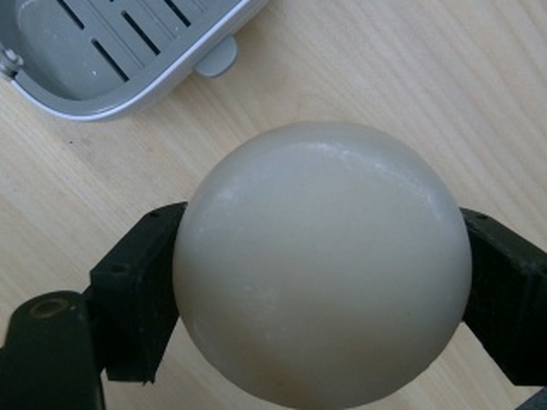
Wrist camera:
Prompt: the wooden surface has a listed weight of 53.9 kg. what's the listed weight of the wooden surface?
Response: its listed weight is 53.9 kg.

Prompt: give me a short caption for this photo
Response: a round off-white bar held in black gripper jaws near a grey slotted dish.

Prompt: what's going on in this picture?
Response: a black gripper is holding a smooth, round, cream-white object that looks like a bar of soap over a light wood surface, with part of a grey slotted dish at the top left.

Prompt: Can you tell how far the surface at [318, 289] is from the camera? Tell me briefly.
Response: I'd say 7.5 cm.

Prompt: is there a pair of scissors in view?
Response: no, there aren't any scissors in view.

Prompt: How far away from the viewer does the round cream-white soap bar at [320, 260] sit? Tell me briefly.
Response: Close to 7.4 cm.

